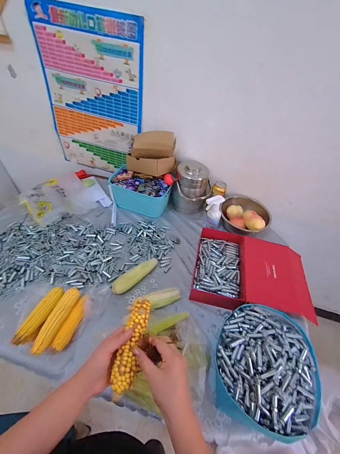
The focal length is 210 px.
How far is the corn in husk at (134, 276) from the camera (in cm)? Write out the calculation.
Endpoints: (112, 292), (156, 259)
True size ≈ 20.2 cm
Size in the image = sqrt((156 - 112)^2 + (292 - 259)^2) = 55 px
Depth = focal length * true size / size in the image = 210 * 20.2 / 55 = 77.1 cm
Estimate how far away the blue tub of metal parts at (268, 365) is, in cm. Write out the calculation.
Endpoints: (267, 306), (268, 437)
True size ≈ 36.5 cm
Size in the image = sqrt((268 - 267)^2 + (437 - 306)^2) = 131 px
Depth = focal length * true size / size in the image = 210 * 36.5 / 131 = 58.5 cm
